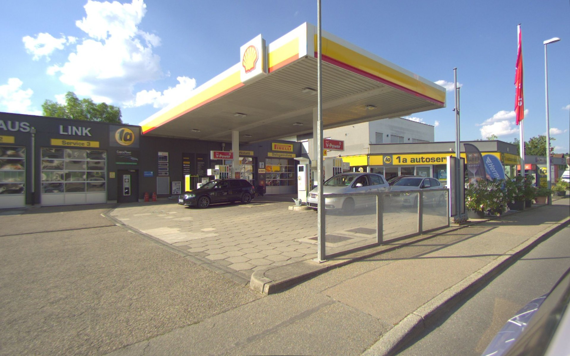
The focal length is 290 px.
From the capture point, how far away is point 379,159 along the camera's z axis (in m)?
23.7

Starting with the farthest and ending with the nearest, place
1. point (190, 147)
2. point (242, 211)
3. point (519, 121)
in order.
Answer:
point (190, 147) → point (519, 121) → point (242, 211)

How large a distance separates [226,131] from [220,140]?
5.19m

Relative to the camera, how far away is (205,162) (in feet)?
77.3

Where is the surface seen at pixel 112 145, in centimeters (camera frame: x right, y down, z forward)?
(-1115, -186, 1941)

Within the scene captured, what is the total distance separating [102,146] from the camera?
749 inches

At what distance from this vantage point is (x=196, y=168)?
23.0m

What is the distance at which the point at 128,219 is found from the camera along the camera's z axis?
37.6ft

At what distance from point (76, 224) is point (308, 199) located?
828 cm

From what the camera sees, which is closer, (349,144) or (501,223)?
(501,223)

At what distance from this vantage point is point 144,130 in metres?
20.0

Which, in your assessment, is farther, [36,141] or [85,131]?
[85,131]

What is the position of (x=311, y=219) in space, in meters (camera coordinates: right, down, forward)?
(1.02, 1.44, 9.76)

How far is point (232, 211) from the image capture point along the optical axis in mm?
12682

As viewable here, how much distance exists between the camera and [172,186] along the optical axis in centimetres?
2153

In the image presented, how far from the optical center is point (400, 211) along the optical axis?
1138 cm

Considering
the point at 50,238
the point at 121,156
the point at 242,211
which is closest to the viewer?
the point at 50,238

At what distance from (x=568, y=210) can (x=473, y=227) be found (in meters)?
8.21

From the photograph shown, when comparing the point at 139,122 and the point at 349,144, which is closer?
the point at 139,122

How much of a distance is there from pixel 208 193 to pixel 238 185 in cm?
191

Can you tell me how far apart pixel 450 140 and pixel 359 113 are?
11453 mm

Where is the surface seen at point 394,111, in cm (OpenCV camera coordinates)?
(603, -324, 1571)

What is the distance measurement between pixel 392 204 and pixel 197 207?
9.81 m
